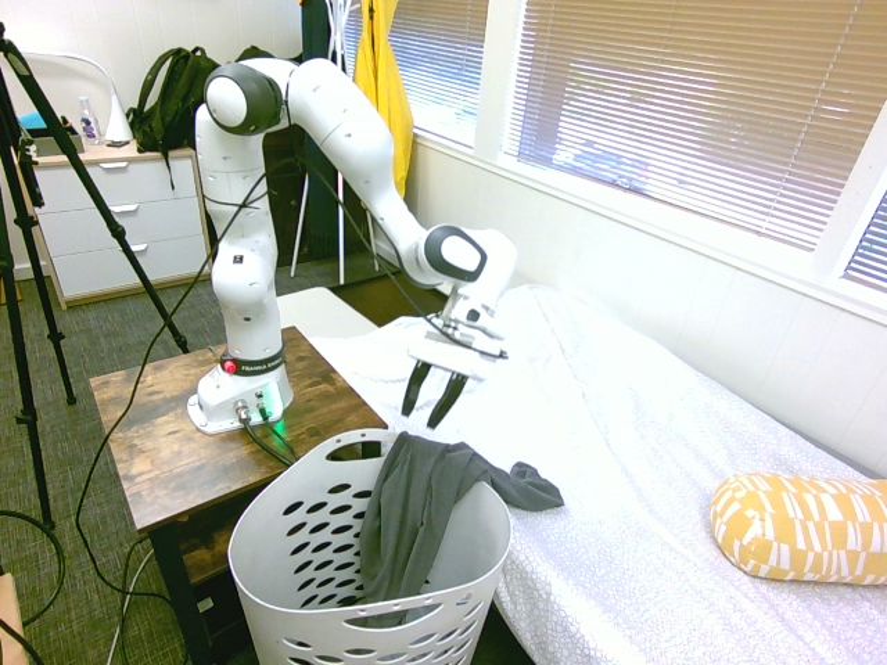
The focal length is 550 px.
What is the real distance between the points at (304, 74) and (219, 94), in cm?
12.7
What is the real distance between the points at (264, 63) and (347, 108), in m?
0.148
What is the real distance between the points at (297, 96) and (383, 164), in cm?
16.2
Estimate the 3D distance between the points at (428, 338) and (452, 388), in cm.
12.5
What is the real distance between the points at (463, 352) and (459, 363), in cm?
2.0
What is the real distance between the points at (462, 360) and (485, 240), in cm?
21.5
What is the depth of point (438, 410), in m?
0.901
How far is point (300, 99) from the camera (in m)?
0.838
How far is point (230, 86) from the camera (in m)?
0.798
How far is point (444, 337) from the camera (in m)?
0.958
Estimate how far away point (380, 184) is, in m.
0.945
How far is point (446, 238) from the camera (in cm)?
89.9
